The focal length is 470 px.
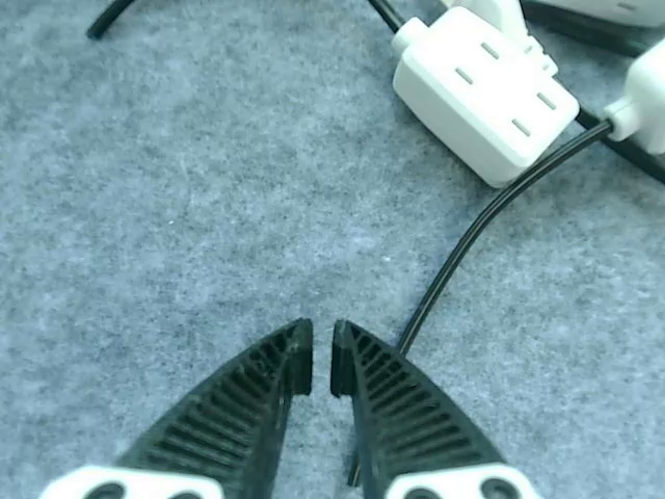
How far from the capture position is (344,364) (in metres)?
0.110

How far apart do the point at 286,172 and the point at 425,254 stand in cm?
5.1

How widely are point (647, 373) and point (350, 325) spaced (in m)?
0.095

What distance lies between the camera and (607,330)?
144mm

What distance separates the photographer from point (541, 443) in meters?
0.139

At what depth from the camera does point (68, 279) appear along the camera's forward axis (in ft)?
0.472

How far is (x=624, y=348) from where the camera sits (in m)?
0.143

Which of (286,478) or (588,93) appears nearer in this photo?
(286,478)

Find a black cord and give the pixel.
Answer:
(468, 244)

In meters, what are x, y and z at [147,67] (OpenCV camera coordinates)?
(-0.065, -0.060, 0.155)

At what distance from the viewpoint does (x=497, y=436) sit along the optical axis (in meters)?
0.139

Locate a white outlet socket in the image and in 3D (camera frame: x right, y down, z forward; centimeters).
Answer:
(482, 89), at (3.9, -4.5, 13.2)

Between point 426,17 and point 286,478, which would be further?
point 426,17

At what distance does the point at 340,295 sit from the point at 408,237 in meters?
0.028

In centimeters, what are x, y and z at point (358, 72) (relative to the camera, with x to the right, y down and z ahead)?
(0.5, -5.9, 15.5)

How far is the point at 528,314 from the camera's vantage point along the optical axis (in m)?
0.145

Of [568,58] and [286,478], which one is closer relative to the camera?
[286,478]

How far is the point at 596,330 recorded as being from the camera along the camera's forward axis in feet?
0.473

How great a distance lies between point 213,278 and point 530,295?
0.098 m
